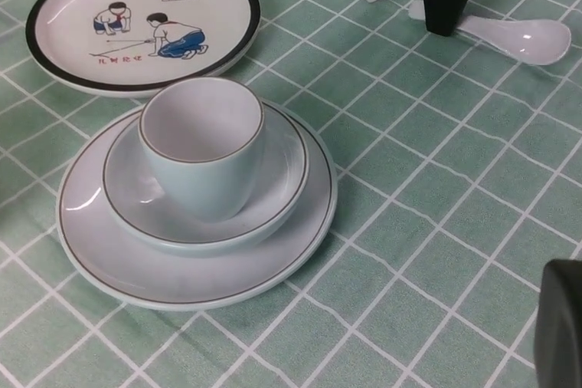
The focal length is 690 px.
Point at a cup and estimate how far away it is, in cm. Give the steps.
Location: (201, 120)
Opposite edges: (201, 77), (201, 219)
Apparent span = 219 - 77 = 142 px
True span ≈ 8.8 cm
Distance = focal length * true span / apparent span = 690 * 8.8 / 142 = 42.8 cm
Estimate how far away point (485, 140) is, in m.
0.52
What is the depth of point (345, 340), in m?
0.41
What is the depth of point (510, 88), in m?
0.56
